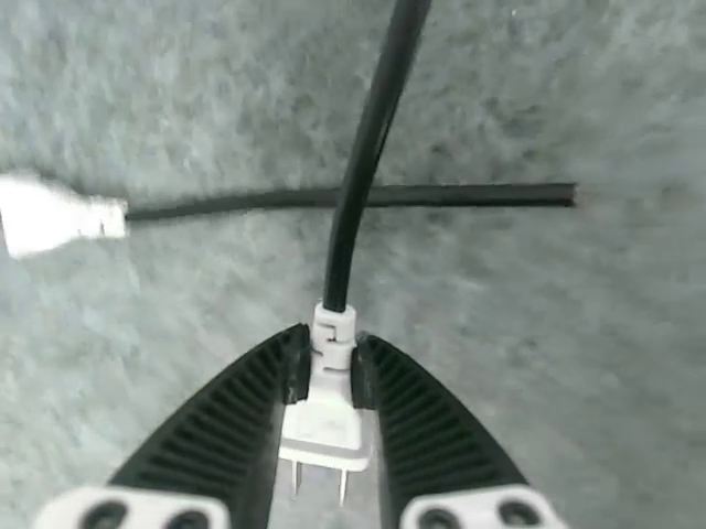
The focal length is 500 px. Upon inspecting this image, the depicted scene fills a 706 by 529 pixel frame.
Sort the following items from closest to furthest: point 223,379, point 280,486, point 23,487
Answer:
point 223,379 < point 280,486 < point 23,487

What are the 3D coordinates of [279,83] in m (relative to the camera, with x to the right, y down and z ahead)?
(-0.019, -0.049, 0.139)

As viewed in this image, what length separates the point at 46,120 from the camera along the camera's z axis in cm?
15.9

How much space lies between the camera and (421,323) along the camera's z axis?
151 millimetres

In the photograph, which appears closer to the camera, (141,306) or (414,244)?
(414,244)

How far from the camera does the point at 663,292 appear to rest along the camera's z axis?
0.132 m

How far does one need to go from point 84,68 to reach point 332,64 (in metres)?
0.077

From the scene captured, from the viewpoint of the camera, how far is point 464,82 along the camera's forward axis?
128 millimetres

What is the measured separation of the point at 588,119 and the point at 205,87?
0.103 metres

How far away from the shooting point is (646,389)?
140 mm

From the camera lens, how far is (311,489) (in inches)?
7.10

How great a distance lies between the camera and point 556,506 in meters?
0.159

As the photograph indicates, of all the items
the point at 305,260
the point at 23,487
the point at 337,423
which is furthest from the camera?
the point at 23,487

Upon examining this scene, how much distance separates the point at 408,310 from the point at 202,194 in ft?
0.238

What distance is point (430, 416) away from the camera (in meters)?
0.097

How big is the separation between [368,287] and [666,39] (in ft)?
0.316

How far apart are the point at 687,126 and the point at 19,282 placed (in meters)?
0.215

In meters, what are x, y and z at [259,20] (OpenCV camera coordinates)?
(-0.024, -0.064, 0.135)

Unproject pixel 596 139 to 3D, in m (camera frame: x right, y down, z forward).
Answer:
(0.062, -0.030, 0.125)

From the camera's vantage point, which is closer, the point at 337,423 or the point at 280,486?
the point at 337,423

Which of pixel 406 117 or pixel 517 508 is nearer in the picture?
pixel 517 508

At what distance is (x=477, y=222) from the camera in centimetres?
13.8
